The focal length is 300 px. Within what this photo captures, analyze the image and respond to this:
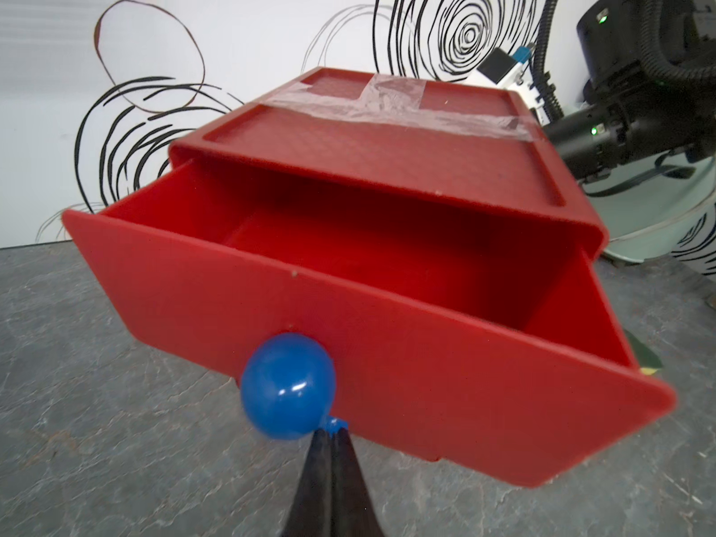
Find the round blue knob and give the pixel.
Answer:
(287, 385)

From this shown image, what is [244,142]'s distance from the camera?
14.2 cm

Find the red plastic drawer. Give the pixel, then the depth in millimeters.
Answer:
[368, 344], 96 millimeters

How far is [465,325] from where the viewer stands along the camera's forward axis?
0.268 ft

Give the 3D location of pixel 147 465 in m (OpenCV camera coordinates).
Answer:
(-0.172, 0.150, 0.228)

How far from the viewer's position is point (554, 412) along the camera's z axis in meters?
0.092

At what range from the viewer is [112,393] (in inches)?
10.39

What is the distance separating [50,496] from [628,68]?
21.79 inches

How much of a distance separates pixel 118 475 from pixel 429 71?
63.6 cm

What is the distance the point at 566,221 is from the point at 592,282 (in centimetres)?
2.1

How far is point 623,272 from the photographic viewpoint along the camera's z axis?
1.624 ft

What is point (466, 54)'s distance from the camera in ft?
1.745

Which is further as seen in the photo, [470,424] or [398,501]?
[398,501]

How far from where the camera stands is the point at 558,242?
137 millimetres

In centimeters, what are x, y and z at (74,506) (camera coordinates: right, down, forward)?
(-21.3, 16.7, 20.3)

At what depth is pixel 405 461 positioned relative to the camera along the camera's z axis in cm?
26.1

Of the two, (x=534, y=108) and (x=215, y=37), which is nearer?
(x=534, y=108)

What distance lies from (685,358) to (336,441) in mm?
487
